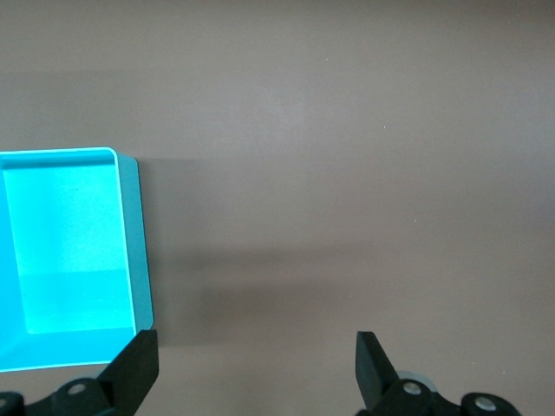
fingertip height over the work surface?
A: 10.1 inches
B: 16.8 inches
B
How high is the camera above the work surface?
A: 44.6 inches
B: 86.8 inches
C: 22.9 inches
C
